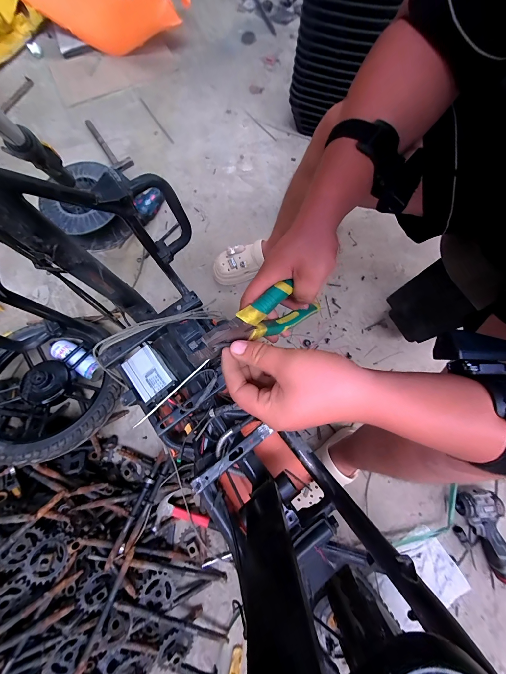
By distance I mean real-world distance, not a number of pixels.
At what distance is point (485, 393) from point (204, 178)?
3.654ft

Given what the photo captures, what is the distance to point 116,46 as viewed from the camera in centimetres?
123.9

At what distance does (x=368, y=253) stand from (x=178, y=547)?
1.108 meters

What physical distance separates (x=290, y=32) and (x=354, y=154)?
1.664 meters

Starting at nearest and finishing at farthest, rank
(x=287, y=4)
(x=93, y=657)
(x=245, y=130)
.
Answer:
(x=93, y=657) < (x=245, y=130) < (x=287, y=4)

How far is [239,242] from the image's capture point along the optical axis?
36.87 inches

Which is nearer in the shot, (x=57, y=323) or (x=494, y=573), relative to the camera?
(x=57, y=323)

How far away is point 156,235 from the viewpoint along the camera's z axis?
93.8cm

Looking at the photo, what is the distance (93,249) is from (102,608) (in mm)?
1020

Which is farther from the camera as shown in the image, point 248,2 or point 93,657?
point 248,2

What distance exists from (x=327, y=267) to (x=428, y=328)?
1.946 ft

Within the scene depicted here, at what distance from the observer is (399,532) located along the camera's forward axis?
720 millimetres

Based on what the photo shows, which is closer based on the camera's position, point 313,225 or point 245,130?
point 313,225

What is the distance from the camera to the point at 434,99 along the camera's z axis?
0.882 ft

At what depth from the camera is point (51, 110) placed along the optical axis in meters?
1.143

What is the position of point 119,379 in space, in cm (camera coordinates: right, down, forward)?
(-36.8, 11.6, 72.1)

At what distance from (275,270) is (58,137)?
1.426 metres

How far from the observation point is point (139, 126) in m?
1.113

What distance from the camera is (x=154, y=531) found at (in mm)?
711

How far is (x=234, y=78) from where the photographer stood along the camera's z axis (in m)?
1.179

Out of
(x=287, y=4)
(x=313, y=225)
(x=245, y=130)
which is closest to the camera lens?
(x=313, y=225)

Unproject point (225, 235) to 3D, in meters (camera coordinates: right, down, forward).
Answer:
(-0.100, -0.378, 0.933)

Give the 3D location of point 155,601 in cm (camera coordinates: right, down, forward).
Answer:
(-24.8, 66.8, 67.9)
